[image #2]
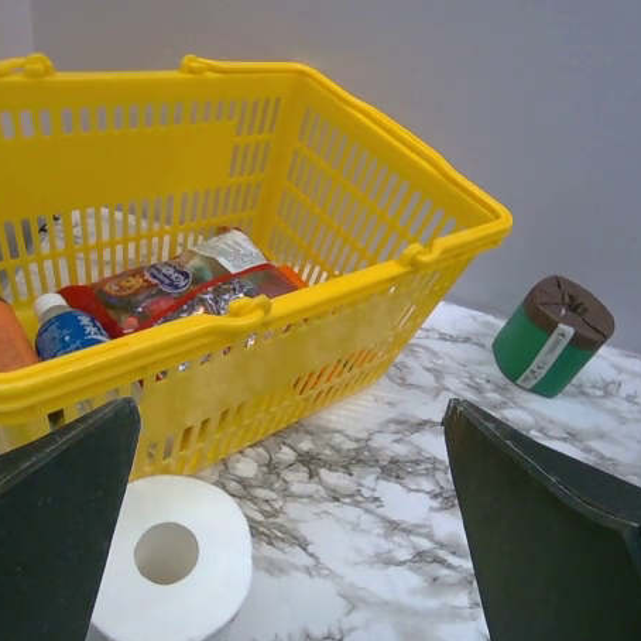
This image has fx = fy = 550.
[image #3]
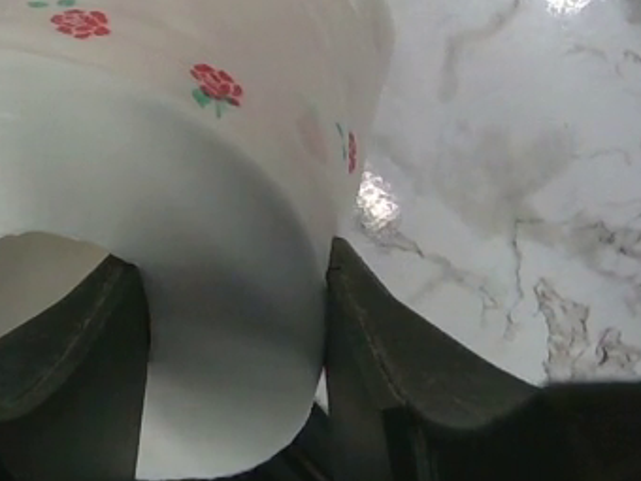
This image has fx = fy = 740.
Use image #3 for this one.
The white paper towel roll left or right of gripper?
left
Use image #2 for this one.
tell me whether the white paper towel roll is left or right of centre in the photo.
left
